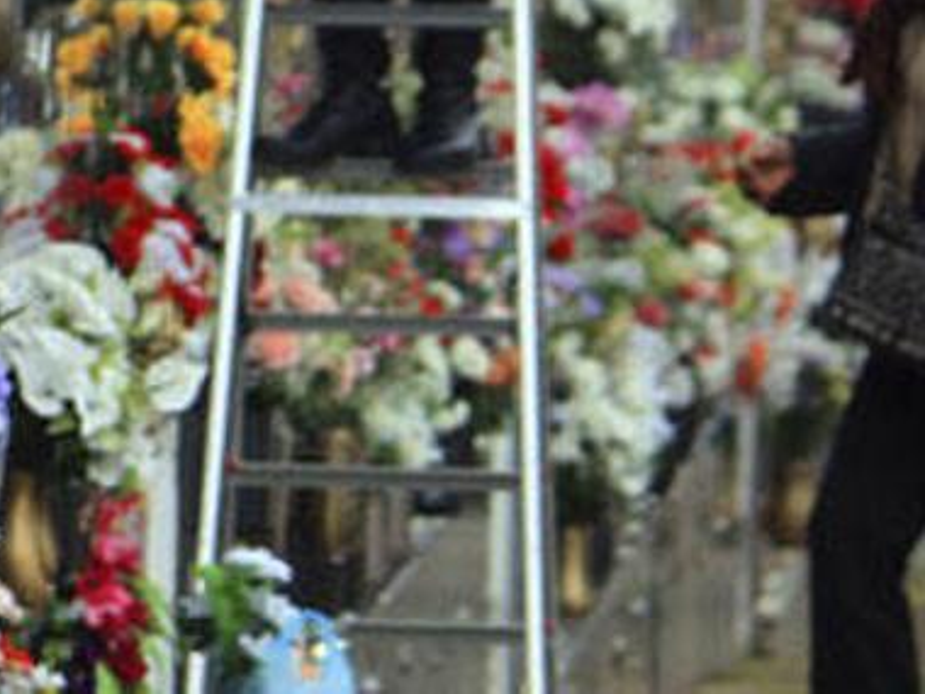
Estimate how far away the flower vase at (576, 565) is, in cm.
3212.0
